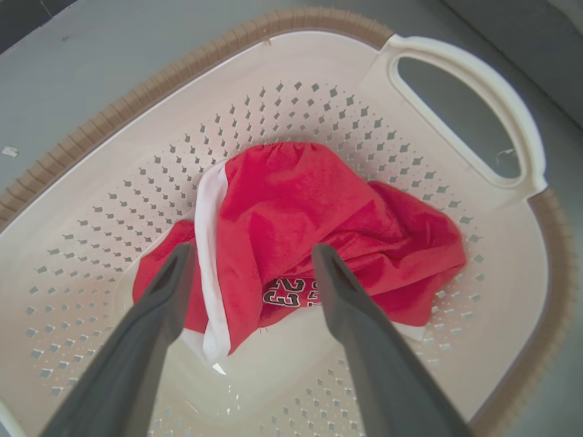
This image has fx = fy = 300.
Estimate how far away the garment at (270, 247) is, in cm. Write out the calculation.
True size ≈ 25.4 cm
Opposite edges: (138, 271), (447, 217)
Size in the image = √((447 − 138)² + (271 − 217)²) = 314 px
Distance from the camera = focal length × true size ÷ size in the image = 300 × 25.4 ÷ 314 = 24.3 cm
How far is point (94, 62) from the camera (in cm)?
33.7
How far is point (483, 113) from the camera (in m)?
0.35
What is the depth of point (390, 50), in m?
0.17
